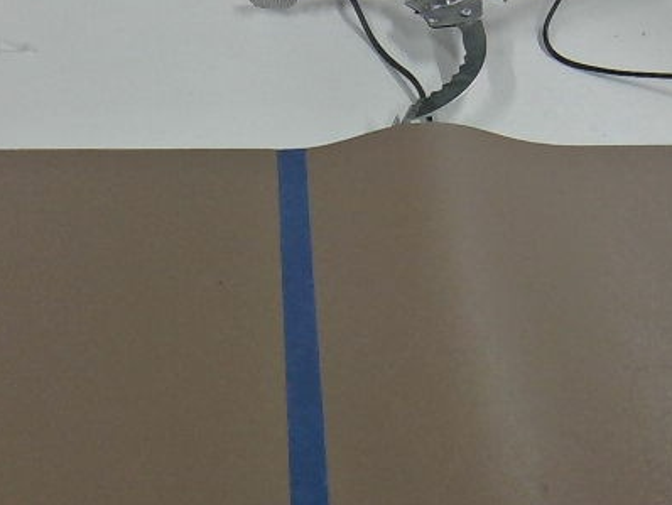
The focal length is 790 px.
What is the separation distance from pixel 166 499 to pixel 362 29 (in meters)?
0.381

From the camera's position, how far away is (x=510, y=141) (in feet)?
0.953

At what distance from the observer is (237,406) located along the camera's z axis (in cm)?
21.9

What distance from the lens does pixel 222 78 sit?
47.8cm

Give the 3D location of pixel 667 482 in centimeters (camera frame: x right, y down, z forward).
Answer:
(9.1, 6.3, 20.9)

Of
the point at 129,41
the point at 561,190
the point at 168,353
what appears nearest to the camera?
the point at 168,353

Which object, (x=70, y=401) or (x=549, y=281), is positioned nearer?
(x=70, y=401)

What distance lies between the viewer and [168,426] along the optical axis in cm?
21.5

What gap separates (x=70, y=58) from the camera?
48.4 cm

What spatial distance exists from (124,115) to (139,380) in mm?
264

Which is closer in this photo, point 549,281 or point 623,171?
point 549,281

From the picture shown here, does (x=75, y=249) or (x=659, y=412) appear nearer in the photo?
(x=659, y=412)

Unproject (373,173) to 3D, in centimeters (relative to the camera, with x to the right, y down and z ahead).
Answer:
(1.3, -2.8, 27.7)

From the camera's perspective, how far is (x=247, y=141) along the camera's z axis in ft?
1.460

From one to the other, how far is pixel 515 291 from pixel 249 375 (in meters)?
0.088

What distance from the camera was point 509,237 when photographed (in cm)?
26.2

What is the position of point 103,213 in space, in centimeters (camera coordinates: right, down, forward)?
(-7.6, -1.3, 26.4)

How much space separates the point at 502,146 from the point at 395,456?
129mm

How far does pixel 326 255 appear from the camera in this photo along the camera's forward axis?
0.838 feet

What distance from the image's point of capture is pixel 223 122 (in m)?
0.454

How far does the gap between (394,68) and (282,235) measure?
0.856 feet

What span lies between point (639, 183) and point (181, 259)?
0.538ft

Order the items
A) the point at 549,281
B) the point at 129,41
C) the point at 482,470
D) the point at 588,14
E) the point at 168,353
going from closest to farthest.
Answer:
the point at 482,470
the point at 168,353
the point at 549,281
the point at 129,41
the point at 588,14
